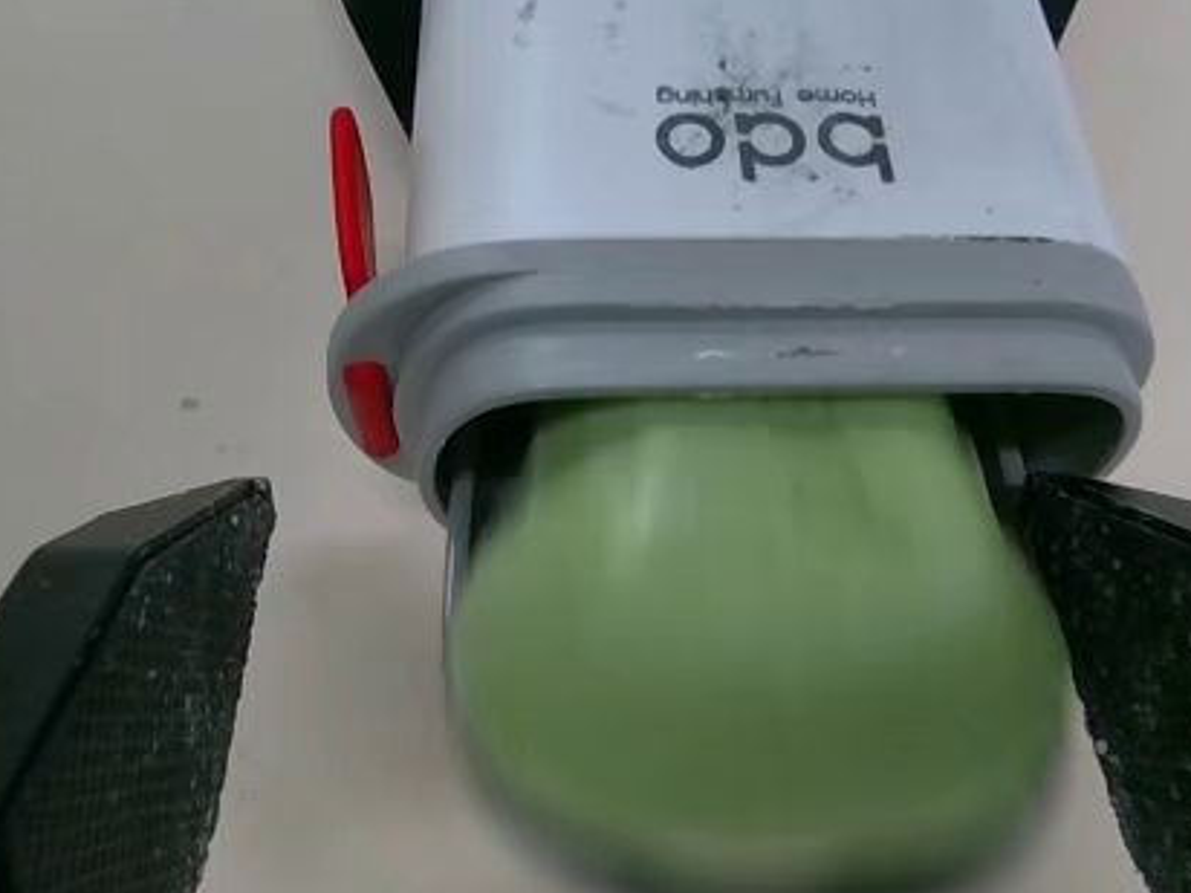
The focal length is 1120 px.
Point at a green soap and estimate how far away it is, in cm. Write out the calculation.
Location: (758, 648)
Endpoints: (449, 653), (1062, 653)
Apparent size = 1062 − 449 = 613 px
True size ≈ 5.0 cm
Distance from the camera = focal length × true size / apparent size = 1120 × 5.0 / 613 = 9.1 cm
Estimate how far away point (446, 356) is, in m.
0.091
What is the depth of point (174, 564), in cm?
7.9
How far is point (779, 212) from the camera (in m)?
0.092
